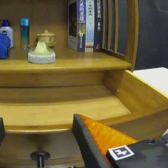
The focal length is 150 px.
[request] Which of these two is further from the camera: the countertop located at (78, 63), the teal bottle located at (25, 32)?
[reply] The teal bottle is further.
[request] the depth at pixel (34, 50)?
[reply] 37 cm from the camera.
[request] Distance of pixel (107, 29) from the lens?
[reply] Roughly 51 cm.
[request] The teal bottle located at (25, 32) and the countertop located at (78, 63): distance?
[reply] approx 31 cm
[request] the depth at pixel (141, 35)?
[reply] 118 cm or so.
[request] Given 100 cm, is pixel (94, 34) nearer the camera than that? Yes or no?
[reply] yes
